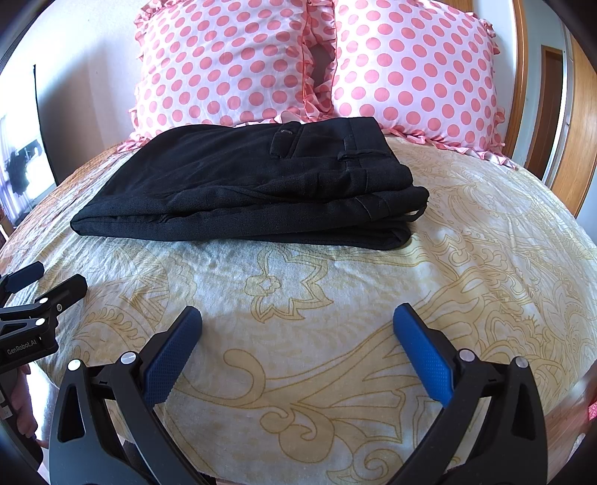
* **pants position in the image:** x=254, y=190
